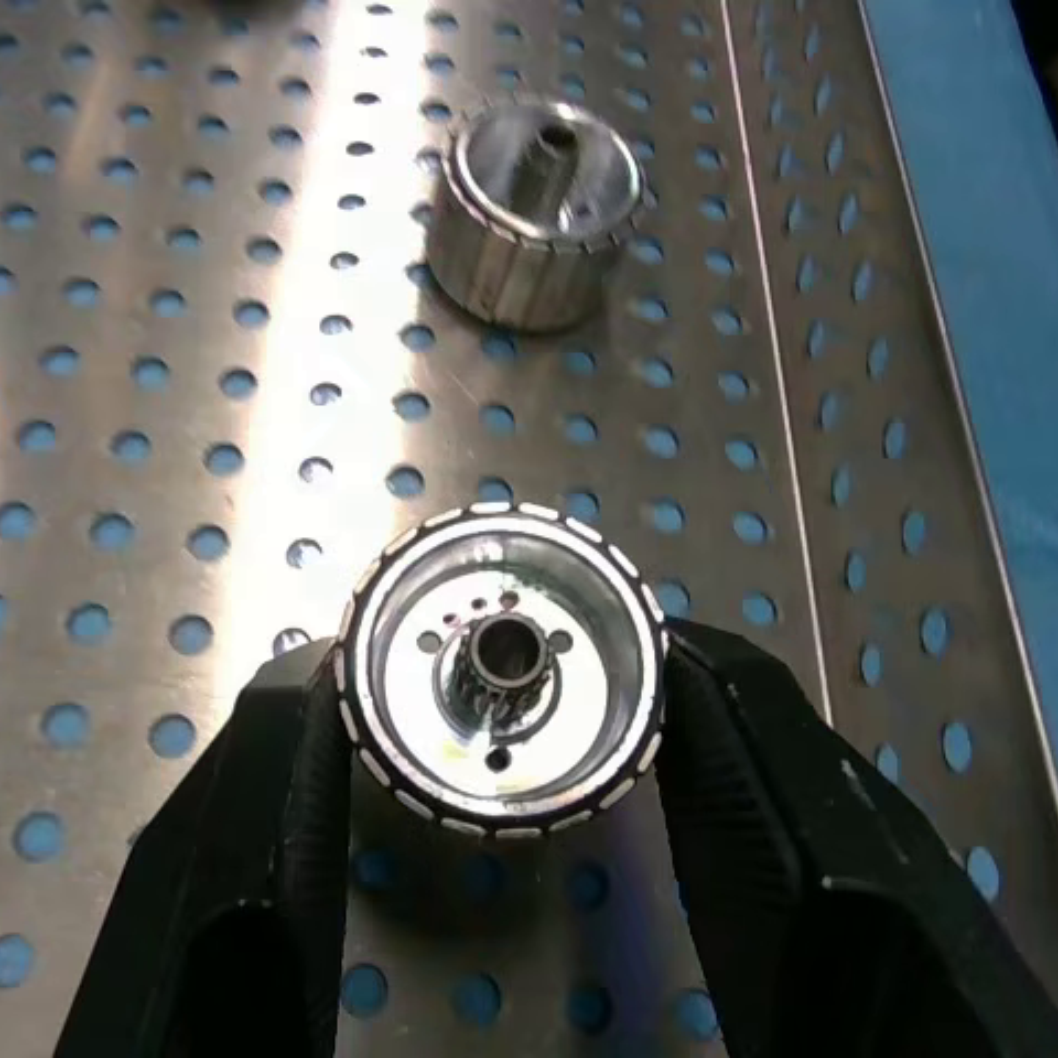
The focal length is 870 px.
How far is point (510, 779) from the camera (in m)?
0.096
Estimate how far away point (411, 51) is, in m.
0.180
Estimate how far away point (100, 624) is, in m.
0.124
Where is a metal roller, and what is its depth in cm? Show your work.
Position in the image: (536, 203)
Edges: (507, 324), (563, 101)
Apparent size = √((563 − 507)² + (324 − 101)²) = 230 px
Actual size ≈ 3.8 cm
Depth = focal length × actual size ÷ apparent size = 870 × 3.8 ÷ 230 = 14.4 cm
